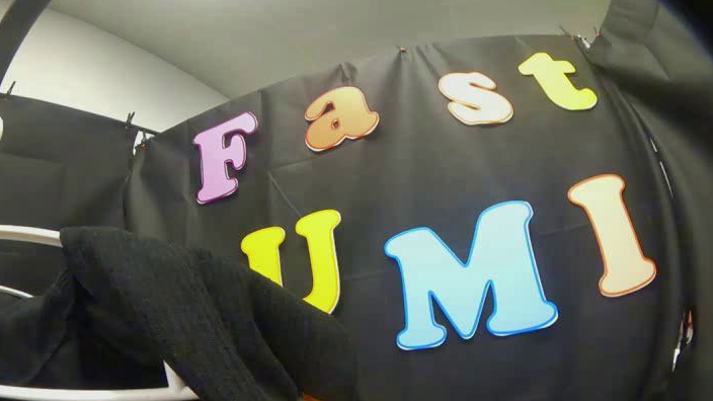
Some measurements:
Tell me the distance between the camera and the point at (219, 249).
a: 127.5 cm b: 86.3 cm c: 188.5 cm d: 58.4 cm
b
Could you check if the point at (142, 51) is closer to the camera than 400 cm?
a: Yes b: No
a
Ranking the point at (397, 177) and the point at (292, 94) by distance from the camera, which comes out farther?
a: the point at (397, 177) b: the point at (292, 94)
b
What's the camera's distance to the point at (459, 190)?
a: 48.1 cm b: 70.4 cm
b
Quick one: the point at (75, 82) nearer the lens than the point at (313, 185)?
a: No b: Yes
a
So how far is the point at (292, 94) from the point at (459, 190)?
a: 63.1 cm b: 102.8 cm
a
Now find how far the point at (397, 177) is from the point at (219, 249).
a: 54.6 cm b: 26.6 cm
a
How far is the point at (313, 185) located from the point at (75, 82)?
a: 118.5 cm b: 195.9 cm c: 323.8 cm
b
